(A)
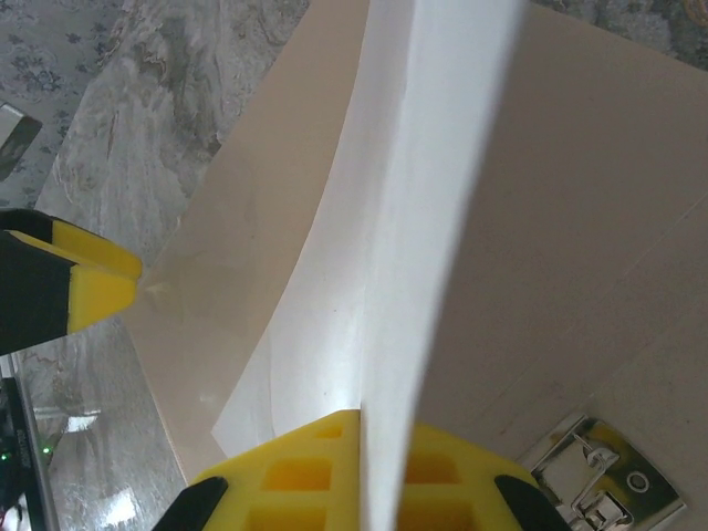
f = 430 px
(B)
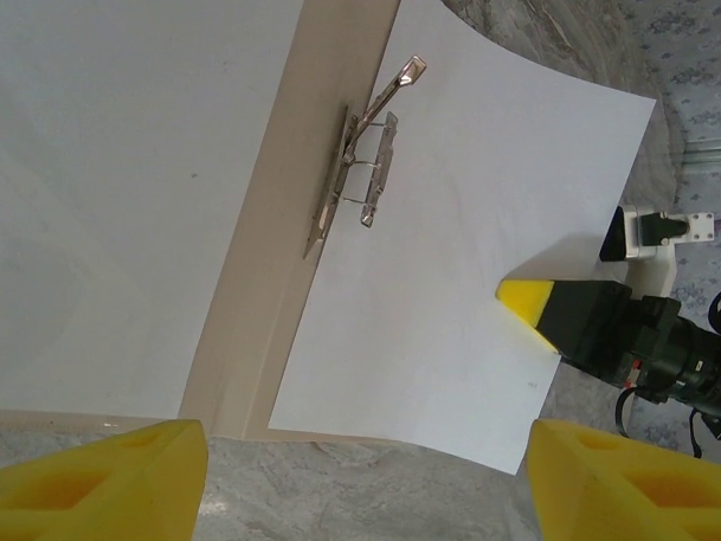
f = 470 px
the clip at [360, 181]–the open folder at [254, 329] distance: 11.2 centimetres
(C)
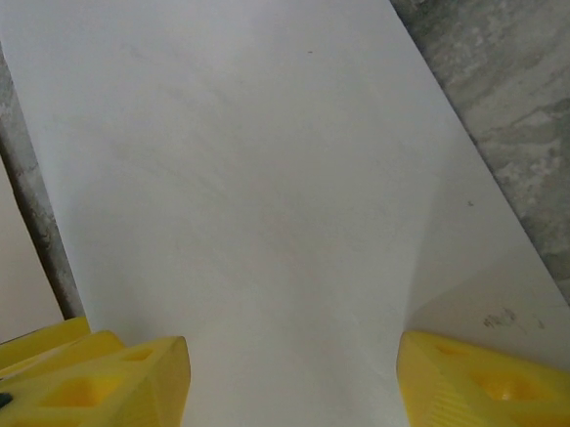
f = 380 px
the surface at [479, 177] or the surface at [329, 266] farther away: the surface at [329, 266]
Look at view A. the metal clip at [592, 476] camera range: 13.9 centimetres
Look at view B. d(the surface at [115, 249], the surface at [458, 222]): 23.9 centimetres
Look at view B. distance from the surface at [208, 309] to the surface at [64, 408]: 7.5 centimetres
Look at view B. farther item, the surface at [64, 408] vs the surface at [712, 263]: the surface at [712, 263]
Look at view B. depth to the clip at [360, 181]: 29.3 centimetres
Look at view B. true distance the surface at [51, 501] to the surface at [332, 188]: 22.2 centimetres
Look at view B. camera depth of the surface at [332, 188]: 27.3 centimetres
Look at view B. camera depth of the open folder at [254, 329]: 25.4 centimetres
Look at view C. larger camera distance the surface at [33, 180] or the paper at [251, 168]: the surface at [33, 180]
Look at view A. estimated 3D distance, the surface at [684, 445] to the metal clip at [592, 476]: 2.8 centimetres
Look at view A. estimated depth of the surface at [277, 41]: 28.1 centimetres
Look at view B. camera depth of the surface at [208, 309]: 23.6 centimetres
